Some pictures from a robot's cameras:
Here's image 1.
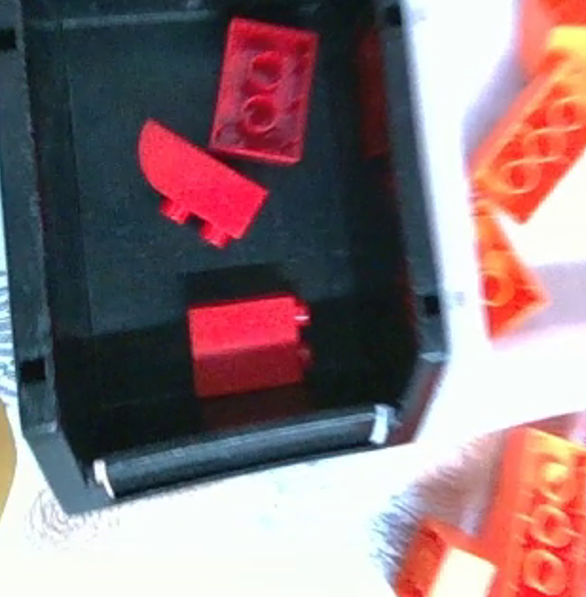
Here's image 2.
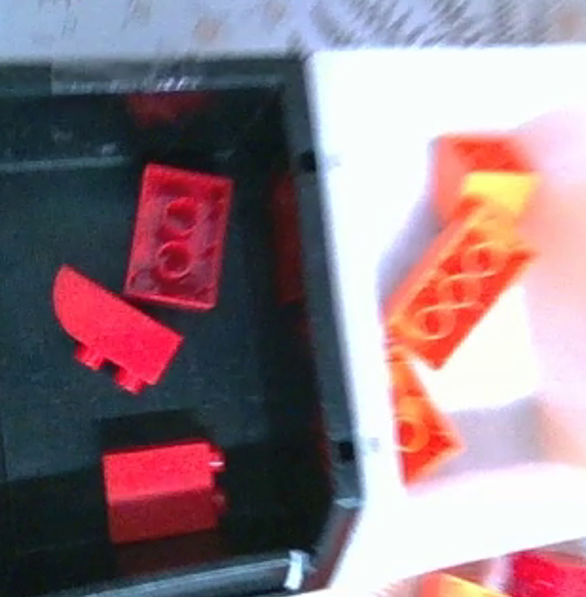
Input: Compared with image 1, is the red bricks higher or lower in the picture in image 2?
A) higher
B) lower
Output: B)
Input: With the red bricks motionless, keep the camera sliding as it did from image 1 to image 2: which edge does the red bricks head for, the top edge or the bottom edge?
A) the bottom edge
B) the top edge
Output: A)
